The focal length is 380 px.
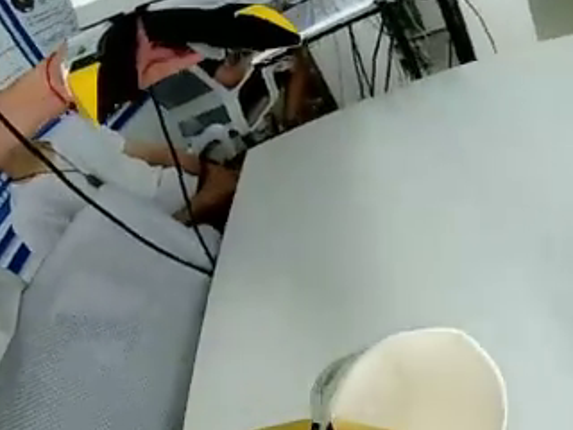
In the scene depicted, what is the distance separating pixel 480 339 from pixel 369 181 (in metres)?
0.223

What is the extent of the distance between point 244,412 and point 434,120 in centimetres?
38.4

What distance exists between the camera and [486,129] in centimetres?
36.8

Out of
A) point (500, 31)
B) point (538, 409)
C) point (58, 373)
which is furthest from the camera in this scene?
point (500, 31)

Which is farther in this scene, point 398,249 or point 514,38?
point 514,38

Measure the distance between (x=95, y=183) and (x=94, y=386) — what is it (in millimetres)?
759

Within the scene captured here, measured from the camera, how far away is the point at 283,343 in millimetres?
303

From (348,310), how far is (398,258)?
0.062m

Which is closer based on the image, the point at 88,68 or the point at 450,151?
the point at 88,68

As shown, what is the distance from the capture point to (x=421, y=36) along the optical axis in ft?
8.392

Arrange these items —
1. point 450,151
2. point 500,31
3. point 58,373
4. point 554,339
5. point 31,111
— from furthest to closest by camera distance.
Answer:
point 500,31
point 450,151
point 31,111
point 58,373
point 554,339

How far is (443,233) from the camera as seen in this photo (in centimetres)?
30.0

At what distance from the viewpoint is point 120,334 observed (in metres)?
0.322

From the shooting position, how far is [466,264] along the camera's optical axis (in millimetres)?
268

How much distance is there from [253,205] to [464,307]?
308mm

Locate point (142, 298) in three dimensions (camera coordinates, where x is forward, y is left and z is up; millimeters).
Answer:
(361, 149, -82)

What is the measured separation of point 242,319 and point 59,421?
0.198 m

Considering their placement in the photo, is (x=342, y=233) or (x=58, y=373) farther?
(x=342, y=233)

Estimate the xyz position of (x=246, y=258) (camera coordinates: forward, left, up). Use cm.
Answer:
(41.3, 4.4, -4.8)

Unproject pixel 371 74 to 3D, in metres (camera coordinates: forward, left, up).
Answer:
(1.819, -0.425, 0.732)

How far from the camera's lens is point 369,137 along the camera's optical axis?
1.547ft

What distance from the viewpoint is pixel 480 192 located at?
31.1 cm

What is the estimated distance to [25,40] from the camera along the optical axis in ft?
4.755
